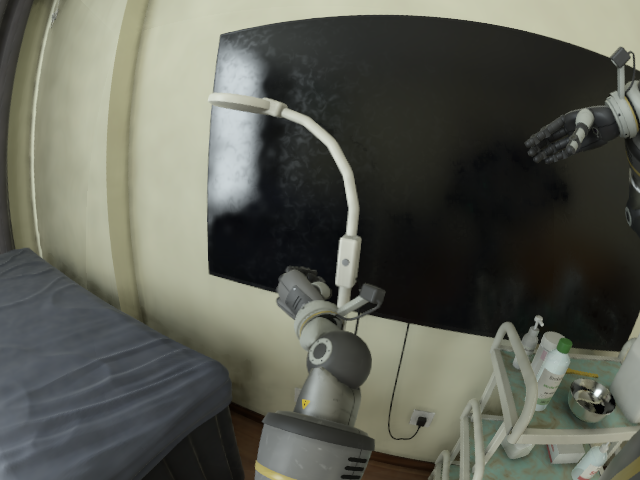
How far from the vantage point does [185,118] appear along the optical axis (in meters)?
1.021

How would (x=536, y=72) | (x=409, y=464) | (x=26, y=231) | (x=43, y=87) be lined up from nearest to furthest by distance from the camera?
(x=536, y=72) → (x=409, y=464) → (x=43, y=87) → (x=26, y=231)

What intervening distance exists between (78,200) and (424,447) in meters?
2.069

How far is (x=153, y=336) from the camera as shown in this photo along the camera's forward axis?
0.783 metres

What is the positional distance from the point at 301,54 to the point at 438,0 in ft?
1.489

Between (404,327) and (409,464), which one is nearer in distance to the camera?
(404,327)

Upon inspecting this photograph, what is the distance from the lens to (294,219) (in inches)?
34.89

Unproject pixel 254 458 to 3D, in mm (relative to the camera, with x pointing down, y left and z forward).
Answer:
(962, 288, 1047)

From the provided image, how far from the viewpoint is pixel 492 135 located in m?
0.641

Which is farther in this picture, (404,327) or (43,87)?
(43,87)

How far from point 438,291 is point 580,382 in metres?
0.476

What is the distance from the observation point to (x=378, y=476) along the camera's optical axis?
0.989 m

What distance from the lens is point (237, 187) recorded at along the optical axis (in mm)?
932

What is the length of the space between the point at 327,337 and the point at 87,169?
1516mm

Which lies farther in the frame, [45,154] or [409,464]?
[45,154]

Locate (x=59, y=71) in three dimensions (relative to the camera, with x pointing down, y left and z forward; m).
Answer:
(-1.076, 1.664, 1.164)

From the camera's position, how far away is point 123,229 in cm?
124.0

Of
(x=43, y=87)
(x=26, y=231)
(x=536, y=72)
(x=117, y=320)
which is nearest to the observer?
(x=536, y=72)

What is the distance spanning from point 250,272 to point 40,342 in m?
0.769

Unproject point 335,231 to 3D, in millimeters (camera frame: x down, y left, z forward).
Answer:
(-24, -44, 850)

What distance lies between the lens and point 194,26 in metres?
0.919

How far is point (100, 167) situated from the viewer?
1.100 metres

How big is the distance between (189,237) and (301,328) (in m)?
0.939
